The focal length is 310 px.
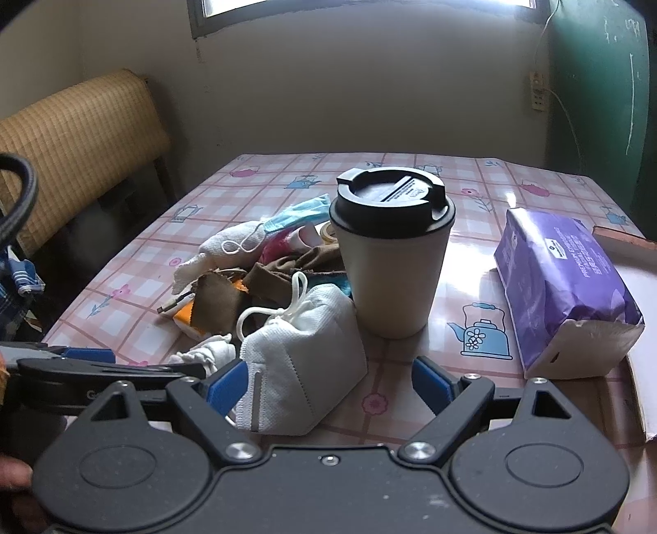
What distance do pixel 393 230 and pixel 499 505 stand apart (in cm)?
15.7

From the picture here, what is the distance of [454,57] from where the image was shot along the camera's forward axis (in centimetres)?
79.3

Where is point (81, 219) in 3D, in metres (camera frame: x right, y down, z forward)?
(-1.076, -0.296, 0.966)

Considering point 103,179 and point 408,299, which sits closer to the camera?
point 408,299

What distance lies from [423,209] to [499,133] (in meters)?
1.11

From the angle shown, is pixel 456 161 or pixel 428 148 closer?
pixel 456 161

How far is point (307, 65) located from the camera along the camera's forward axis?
91.1 cm

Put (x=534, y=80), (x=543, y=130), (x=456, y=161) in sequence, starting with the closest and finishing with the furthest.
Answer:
(x=456, y=161)
(x=534, y=80)
(x=543, y=130)

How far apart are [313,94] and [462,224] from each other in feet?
3.07

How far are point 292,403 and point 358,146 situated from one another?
3.666 ft

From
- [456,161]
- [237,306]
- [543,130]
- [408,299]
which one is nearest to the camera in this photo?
[408,299]

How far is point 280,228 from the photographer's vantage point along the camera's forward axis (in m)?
0.30

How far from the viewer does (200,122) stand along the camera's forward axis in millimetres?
1108

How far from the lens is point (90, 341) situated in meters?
0.26

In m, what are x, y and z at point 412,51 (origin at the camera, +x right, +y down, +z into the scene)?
(0.285, -0.839, 0.814)

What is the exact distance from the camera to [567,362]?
0.581 feet

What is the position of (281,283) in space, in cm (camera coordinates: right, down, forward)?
(-4.1, -0.4, 25.2)

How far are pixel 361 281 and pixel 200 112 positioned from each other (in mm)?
1287

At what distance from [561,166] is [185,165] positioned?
5.260 feet

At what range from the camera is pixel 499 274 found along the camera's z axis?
27.8 cm

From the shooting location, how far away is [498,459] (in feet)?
0.16

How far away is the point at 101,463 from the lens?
4.1cm

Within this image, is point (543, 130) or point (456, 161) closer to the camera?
point (456, 161)
